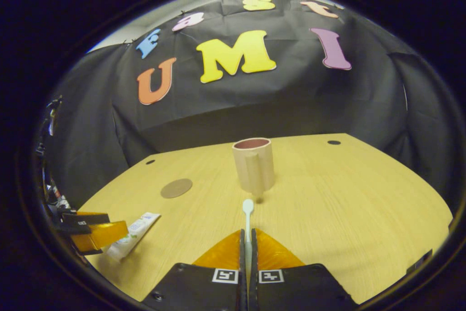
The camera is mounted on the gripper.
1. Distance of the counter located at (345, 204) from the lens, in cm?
21.5 cm
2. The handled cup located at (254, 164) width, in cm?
7.4 cm
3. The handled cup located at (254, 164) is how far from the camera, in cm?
24.1 cm
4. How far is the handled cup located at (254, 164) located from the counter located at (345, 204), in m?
0.185 m
